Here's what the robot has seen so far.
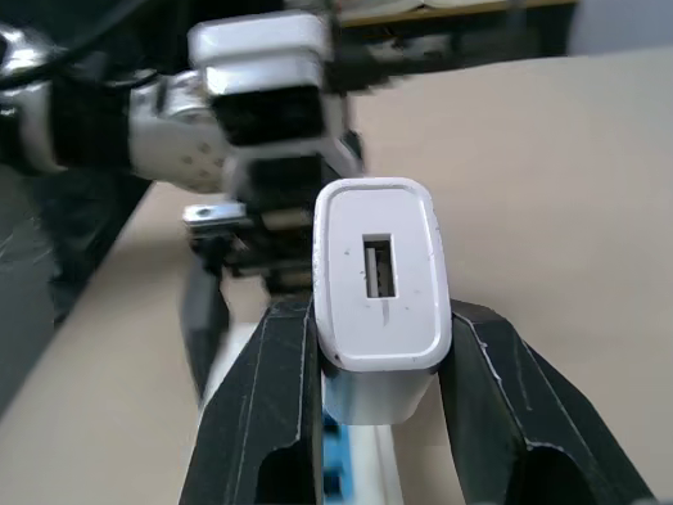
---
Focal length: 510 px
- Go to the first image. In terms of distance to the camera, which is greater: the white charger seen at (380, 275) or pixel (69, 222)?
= pixel (69, 222)
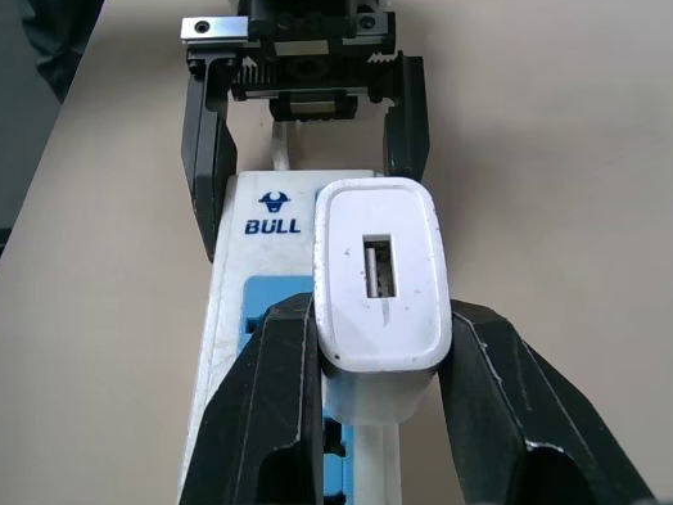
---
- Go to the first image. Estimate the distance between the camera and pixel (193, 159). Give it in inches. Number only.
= 10.8
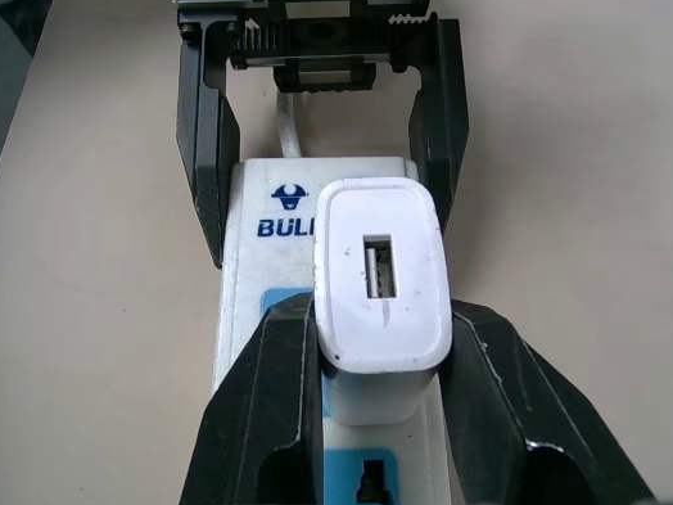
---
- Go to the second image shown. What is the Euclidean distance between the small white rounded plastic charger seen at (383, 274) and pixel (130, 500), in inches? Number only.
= 4.8
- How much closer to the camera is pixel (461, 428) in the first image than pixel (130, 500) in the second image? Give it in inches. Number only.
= 3.1
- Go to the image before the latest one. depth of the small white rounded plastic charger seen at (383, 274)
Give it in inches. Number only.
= 3.6
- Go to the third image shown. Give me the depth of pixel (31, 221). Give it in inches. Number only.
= 7.2
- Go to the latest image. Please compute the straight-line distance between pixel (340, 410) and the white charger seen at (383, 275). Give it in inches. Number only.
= 1.2
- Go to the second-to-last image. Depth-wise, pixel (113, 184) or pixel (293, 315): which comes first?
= pixel (293, 315)
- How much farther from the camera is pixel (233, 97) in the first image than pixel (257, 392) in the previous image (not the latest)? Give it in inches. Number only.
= 3.8
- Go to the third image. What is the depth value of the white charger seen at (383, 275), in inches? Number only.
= 3.7
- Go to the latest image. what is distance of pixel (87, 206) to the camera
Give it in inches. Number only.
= 7.3
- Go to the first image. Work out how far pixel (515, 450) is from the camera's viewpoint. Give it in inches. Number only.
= 2.4
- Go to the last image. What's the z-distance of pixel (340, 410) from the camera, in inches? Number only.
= 4.1
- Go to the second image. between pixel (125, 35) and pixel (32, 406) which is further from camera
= pixel (125, 35)
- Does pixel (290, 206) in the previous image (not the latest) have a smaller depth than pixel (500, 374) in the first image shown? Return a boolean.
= False
